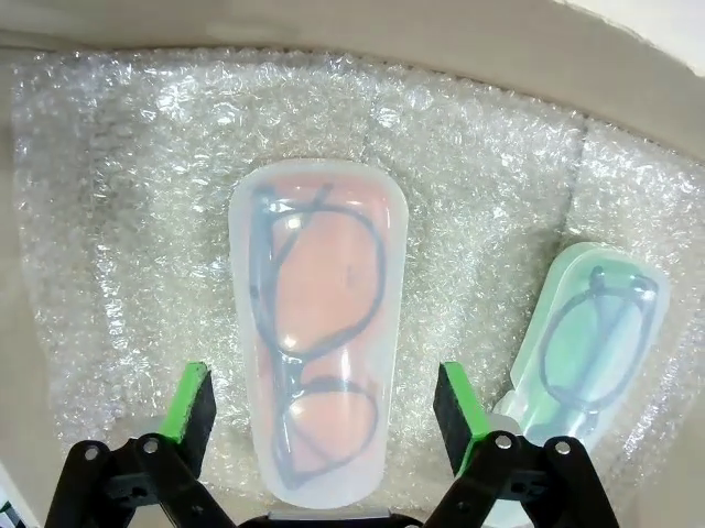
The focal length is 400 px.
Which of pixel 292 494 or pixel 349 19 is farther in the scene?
pixel 292 494

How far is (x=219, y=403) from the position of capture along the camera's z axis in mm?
188

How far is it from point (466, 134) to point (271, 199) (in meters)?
0.075

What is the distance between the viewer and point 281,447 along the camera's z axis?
18.2cm

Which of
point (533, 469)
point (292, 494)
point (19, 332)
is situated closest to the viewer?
point (533, 469)

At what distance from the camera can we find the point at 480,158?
0.460ft

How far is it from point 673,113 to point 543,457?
0.110 m

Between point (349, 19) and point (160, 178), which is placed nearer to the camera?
point (349, 19)

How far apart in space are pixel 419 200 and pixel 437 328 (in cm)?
5.6

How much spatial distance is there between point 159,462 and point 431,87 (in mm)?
141

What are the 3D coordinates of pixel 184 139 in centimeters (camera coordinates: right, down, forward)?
(-6.6, -5.2, 14.0)

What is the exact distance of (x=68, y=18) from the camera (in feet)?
0.248

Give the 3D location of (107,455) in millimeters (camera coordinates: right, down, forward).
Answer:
(-60, 45, 76)

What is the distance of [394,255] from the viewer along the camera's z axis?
153 mm

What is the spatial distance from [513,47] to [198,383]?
0.134m

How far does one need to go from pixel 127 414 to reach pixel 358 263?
153 millimetres

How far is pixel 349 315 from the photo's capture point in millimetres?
156

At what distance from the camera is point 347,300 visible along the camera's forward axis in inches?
6.05

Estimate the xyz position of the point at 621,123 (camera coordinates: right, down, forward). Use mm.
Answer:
(104, -57, 122)

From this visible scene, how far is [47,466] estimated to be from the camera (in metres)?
0.239

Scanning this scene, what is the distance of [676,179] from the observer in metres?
0.137

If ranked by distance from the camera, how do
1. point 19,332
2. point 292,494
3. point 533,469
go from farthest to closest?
point 292,494, point 19,332, point 533,469
